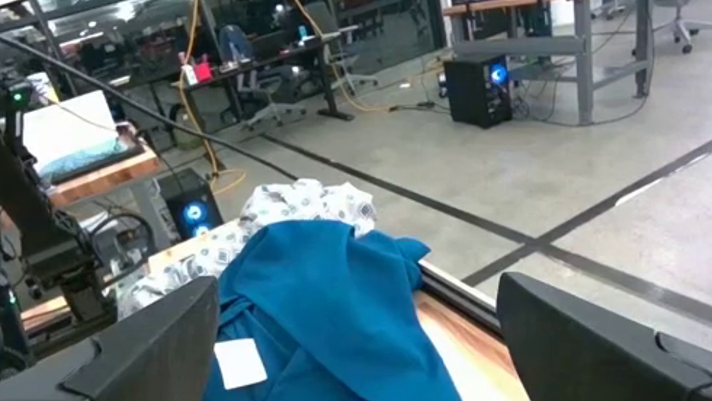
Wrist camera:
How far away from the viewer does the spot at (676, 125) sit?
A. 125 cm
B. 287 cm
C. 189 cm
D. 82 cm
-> B
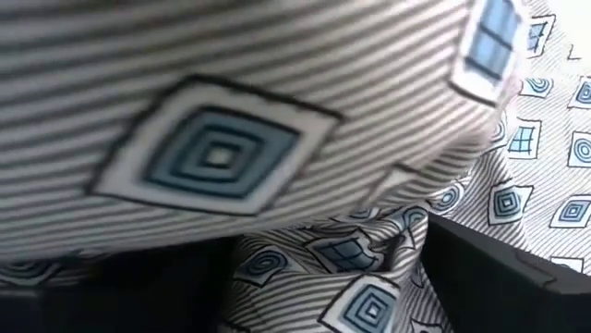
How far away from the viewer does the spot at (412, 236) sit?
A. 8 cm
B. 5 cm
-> A
